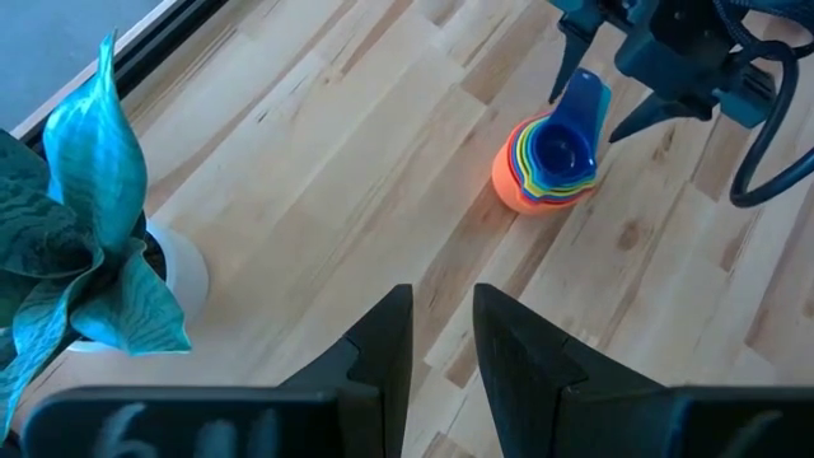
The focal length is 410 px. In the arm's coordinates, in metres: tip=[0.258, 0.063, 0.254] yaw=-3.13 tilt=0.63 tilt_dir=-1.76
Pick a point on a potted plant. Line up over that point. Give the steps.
Potted plant: at (89, 260)
Spot straight below the gripper: (379, 333)
Offset right in the picture: about -0.161 m
Offset up in the picture: about 0.033 m
Picture right, in the arm's axes = (cos(yaw), sin(yaw)) = (cos(-3.13), sin(-3.13)) = (-1.000, -0.012)
Picture up, in the arm's axes = (-sin(yaw), cos(yaw)) = (0.012, -1.000)
Move = offset right * picture right + offset up * picture up = -0.161 * (-1.000, -0.012) + 0.033 * (0.012, -1.000) = (0.161, -0.031) m
Target = tip + move = (0.258, 0.063) + (0.161, -0.031) = (0.419, 0.032) m
Length of the move = sqrt(0.161^2 + (-0.031)^2) = 0.164 m
Lined up before the move (within 0.02 m)? 0.164 >= 0.02, so no
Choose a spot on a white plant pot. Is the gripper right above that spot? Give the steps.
White plant pot: at (187, 274)
Spot straight below the gripper: (379, 333)
Offset right in the picture: about -0.151 m
Offset up in the picture: about 0.043 m
Picture right, in the arm's axes = (cos(yaw), sin(yaw)) = (cos(-3.13), sin(-3.13)) = (-1.000, -0.012)
Picture up, in the arm's axes = (-sin(yaw), cos(yaw)) = (0.012, -1.000)
Move = offset right * picture right + offset up * picture up = -0.151 * (-1.000, -0.012) + 0.043 * (0.012, -1.000) = (0.152, -0.041) m
Target = tip + move = (0.258, 0.063) + (0.152, -0.041) = (0.410, 0.022) m
Length of the move = sqrt(0.152^2 + (-0.041)^2) = 0.157 m
Lined up (within 0.02 m)? 0.157 >= 0.02, so no
